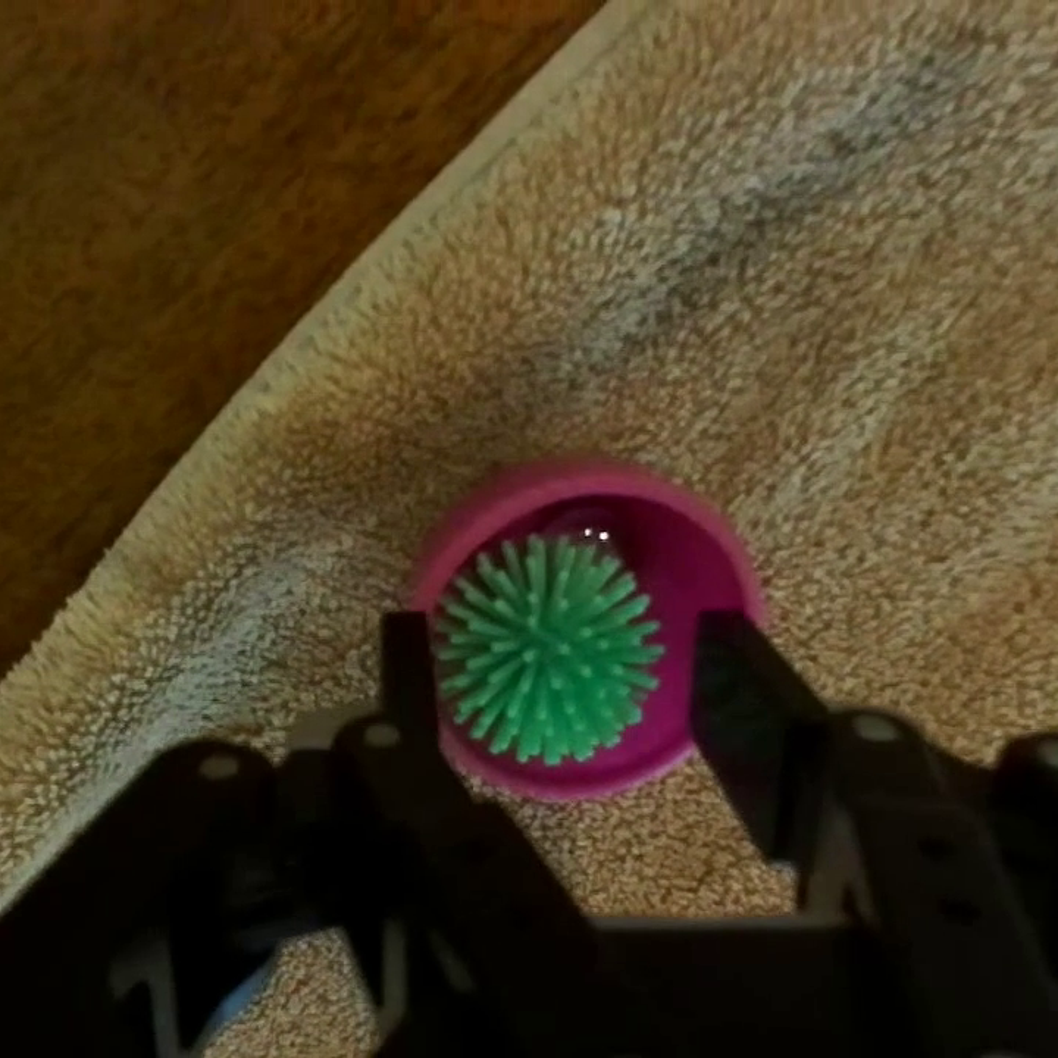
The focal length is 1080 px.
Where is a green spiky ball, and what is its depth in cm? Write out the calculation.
Pixel: (547, 651)
Edges: (534, 536), (563, 759)
Size in the image = sqrt((563 - 534)**2 + (759 - 536)**2) = 225 px
Actual size ~ 3.8 cm
Distance = focal length * actual size / size in the image = 1080 * 3.8 / 225 = 18.2 cm
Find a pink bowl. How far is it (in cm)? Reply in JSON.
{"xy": [598, 497], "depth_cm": 17.5}
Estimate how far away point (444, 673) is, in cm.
17.8
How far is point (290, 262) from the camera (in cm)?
18.5
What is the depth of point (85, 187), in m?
0.177
